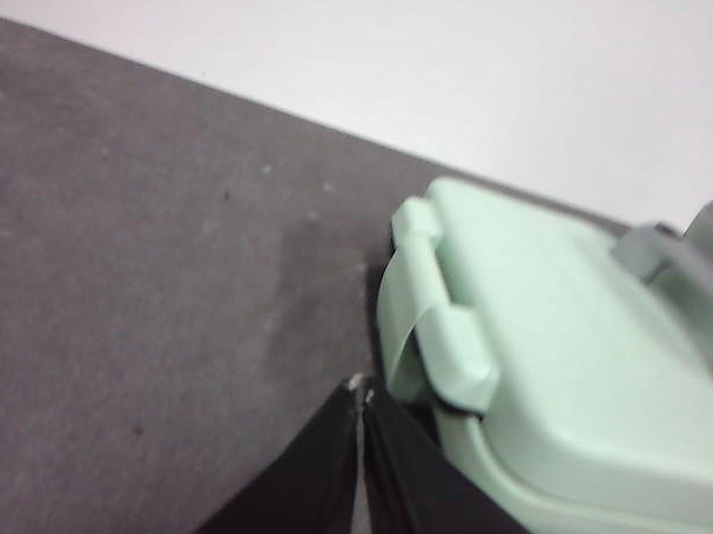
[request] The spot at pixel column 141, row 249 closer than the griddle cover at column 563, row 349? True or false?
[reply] False.
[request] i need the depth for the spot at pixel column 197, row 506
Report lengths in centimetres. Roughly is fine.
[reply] Roughly 22 centimetres.
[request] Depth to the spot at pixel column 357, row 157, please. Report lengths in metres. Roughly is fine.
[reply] Roughly 0.65 metres.
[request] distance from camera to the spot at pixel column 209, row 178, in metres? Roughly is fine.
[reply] Roughly 0.47 metres.
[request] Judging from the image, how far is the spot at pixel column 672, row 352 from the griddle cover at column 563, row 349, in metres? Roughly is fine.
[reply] Roughly 0.08 metres.
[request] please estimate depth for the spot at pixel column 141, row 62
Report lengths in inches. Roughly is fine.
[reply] Roughly 26 inches.
